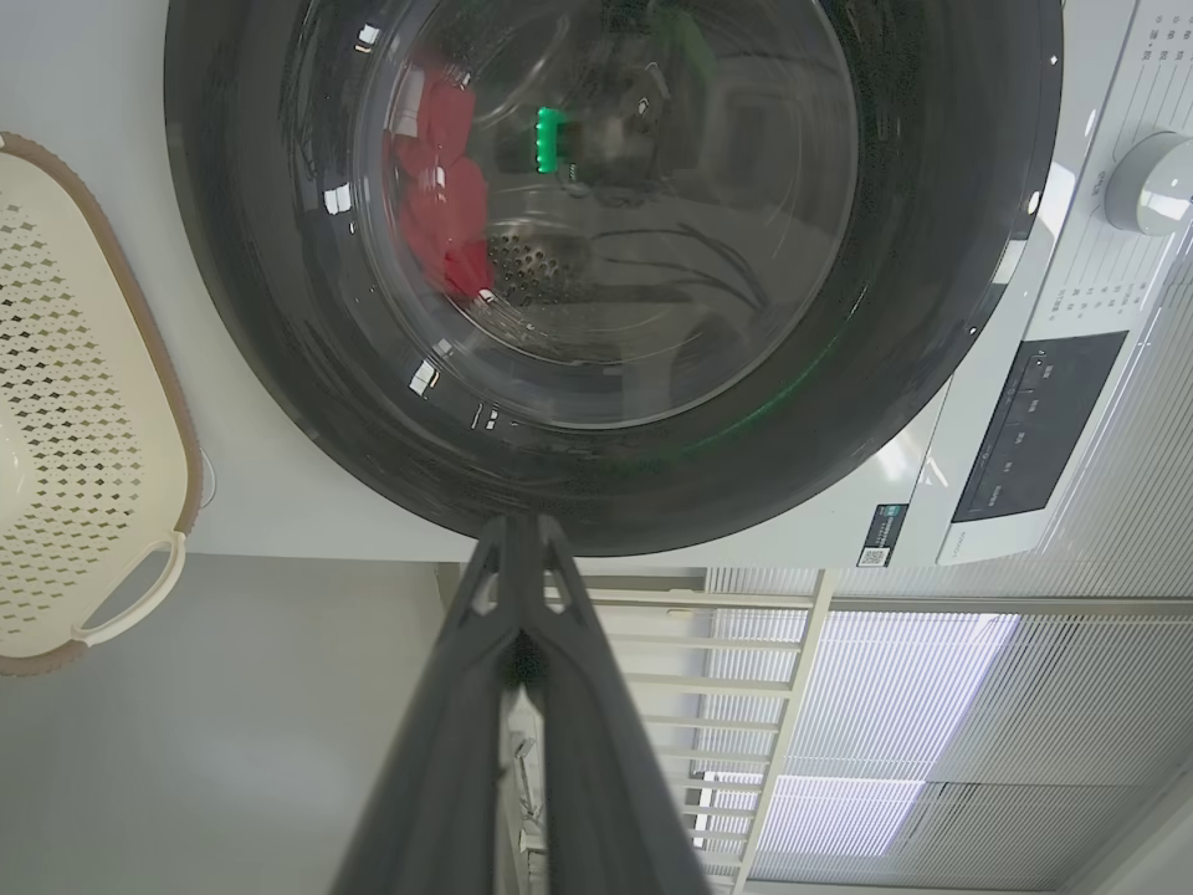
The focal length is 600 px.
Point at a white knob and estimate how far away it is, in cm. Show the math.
Pixel: (1168, 172)
Opposite edges: (1149, 235), (1175, 133)
Size in pixels = √((1175 − 1149)² + (235 − 133)²) = 105 px
Physical size ≈ 5.6 cm
Distance from the camera = focal length × physical size / size in pixels = 600 × 5.6 / 105 = 32.0 cm
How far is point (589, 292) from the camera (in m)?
0.453
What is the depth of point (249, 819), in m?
0.821
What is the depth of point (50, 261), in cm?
41.6
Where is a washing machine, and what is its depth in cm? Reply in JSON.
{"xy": [682, 275], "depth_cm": 39.9}
